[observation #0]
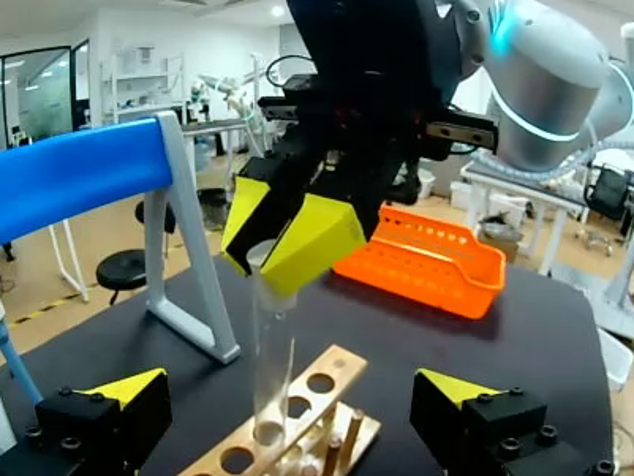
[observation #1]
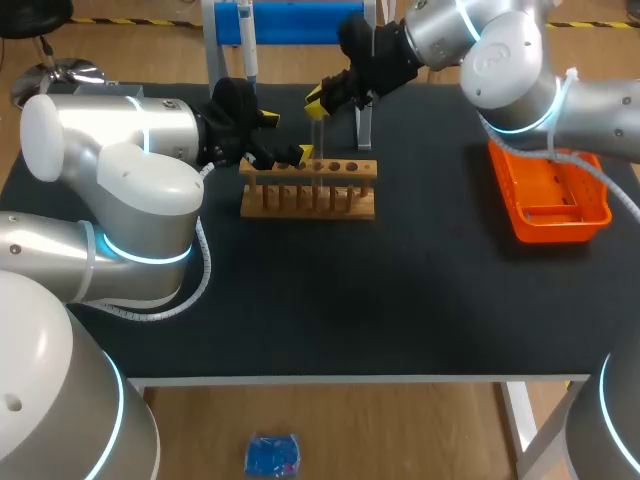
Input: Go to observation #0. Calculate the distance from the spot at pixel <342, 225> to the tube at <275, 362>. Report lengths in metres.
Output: 0.076 metres
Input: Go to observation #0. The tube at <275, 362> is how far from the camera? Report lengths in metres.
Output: 0.153 metres
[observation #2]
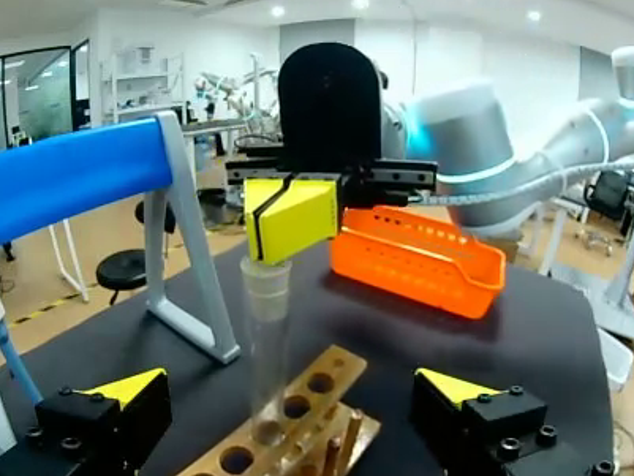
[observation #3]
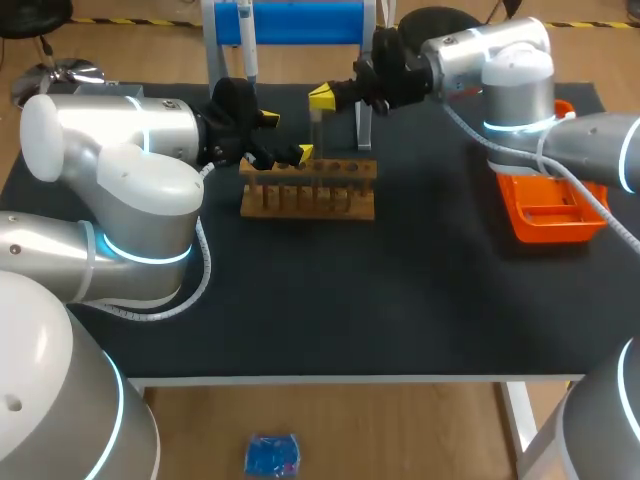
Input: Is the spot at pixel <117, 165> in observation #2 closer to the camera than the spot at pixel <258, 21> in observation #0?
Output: yes
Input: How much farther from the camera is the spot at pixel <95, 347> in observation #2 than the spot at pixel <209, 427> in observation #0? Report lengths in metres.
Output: 0.072 metres
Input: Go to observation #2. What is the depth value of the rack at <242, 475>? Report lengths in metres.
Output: 0.163 metres
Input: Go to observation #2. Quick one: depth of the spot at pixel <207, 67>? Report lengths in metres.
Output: 4.839 metres
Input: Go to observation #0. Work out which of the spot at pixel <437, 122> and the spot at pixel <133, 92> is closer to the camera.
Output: the spot at pixel <437, 122>
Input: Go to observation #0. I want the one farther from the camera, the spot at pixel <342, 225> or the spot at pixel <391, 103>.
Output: the spot at pixel <391, 103>
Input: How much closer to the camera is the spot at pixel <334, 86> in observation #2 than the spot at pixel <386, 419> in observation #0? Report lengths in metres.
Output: 0.106 metres
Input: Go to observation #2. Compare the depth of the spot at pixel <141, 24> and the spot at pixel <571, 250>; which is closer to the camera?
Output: the spot at pixel <571, 250>
